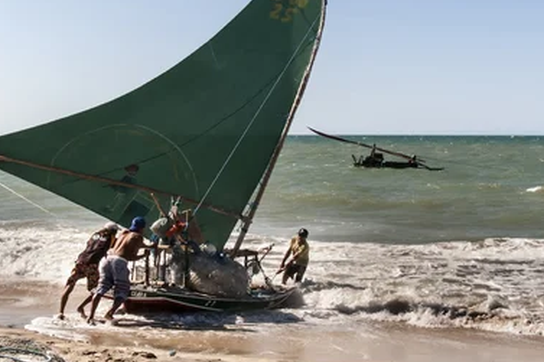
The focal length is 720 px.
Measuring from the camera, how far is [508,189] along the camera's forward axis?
36.2 meters

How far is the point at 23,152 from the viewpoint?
1075 centimetres

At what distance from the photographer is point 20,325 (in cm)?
1059

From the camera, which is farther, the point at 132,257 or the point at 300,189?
the point at 300,189

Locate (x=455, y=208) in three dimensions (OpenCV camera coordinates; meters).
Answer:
(7.32, 1.10, 28.76)

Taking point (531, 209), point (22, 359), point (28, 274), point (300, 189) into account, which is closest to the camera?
point (22, 359)

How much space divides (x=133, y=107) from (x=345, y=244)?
10.1m

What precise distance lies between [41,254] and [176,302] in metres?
7.03

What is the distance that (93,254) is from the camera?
10.7m

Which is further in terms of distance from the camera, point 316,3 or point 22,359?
point 316,3

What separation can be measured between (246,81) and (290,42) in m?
0.97

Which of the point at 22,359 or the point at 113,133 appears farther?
the point at 113,133

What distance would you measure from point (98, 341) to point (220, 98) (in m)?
4.41

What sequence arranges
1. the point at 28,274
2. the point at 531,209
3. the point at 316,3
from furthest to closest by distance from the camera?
the point at 531,209 > the point at 28,274 > the point at 316,3

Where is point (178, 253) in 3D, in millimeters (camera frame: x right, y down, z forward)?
(-1416, 1090, 10868)

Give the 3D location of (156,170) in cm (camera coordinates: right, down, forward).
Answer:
(-186, -16, 1161)

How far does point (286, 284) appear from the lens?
1347 centimetres

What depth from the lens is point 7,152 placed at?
10.7m

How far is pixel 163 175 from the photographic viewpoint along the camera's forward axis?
11.7 meters

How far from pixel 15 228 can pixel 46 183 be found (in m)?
11.9

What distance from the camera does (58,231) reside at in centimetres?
2113

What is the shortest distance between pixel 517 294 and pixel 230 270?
240 inches

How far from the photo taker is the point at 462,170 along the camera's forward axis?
5111cm
